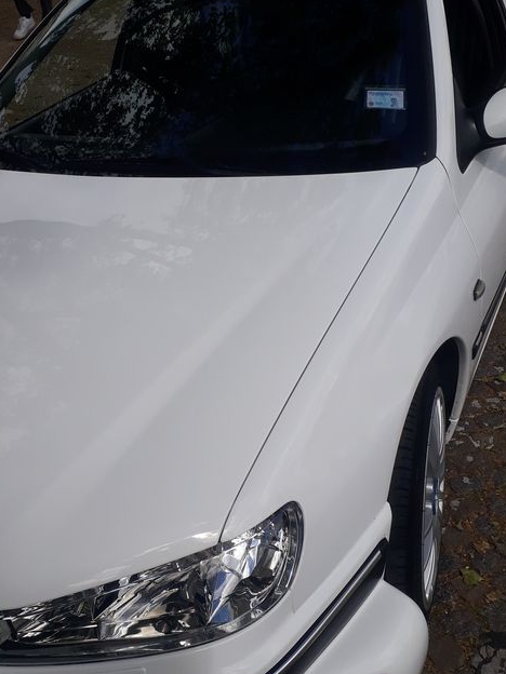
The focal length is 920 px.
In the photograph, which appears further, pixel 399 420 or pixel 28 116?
pixel 28 116

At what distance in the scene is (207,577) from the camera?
1.57 meters

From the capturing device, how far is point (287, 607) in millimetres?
1615

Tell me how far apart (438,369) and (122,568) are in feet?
3.63

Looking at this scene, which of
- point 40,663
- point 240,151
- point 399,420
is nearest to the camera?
point 40,663

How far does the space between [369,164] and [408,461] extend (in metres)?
0.82

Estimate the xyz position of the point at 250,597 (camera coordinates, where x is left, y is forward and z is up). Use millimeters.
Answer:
(5, 1599, -452)

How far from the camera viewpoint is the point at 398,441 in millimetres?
1986

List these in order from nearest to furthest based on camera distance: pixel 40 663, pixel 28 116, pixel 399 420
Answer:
pixel 40 663 → pixel 399 420 → pixel 28 116

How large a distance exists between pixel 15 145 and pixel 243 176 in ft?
2.78

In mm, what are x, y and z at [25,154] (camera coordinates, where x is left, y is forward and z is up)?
(706, 2832, 565)

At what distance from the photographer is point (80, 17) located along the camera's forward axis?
3313mm

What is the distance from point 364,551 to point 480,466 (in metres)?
1.45

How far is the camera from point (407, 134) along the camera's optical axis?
2.50m

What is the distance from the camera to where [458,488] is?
3.04 meters

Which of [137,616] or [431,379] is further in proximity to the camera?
[431,379]

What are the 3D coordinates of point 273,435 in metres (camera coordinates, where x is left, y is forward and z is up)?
(-0.04, 1.71, -0.18)

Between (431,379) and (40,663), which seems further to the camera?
(431,379)

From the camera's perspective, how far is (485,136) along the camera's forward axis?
2661 millimetres

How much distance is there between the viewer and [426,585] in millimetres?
2381

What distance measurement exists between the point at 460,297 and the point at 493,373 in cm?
134

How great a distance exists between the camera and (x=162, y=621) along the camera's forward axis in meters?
1.57

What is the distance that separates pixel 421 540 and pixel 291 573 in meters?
0.67
